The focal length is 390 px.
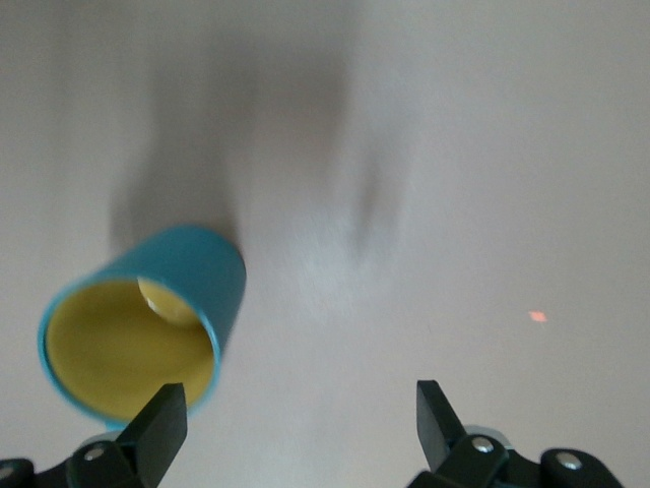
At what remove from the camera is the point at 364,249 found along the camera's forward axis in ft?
0.862

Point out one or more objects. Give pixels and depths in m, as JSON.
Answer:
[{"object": "cup", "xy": [152, 326], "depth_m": 0.252}]

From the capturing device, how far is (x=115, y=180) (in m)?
0.244

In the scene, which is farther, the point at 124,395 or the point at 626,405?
the point at 626,405

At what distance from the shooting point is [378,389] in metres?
0.294

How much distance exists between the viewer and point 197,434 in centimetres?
30.0

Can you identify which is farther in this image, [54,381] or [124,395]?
[124,395]

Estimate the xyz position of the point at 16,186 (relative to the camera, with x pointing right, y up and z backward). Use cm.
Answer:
(-19.3, 3.7, -24.2)

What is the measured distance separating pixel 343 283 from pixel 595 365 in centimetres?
20.5

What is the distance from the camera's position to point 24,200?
0.245 metres

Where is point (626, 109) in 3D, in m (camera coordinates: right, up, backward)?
(0.187, 0.085, -0.243)

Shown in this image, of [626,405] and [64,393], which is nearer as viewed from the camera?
[64,393]

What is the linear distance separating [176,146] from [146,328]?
0.116 m

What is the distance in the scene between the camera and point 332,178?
0.816 ft

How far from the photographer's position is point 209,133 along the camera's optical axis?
0.781 ft

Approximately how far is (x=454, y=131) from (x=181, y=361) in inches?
8.62

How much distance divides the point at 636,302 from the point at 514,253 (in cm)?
10.3

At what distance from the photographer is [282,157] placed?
0.244 m
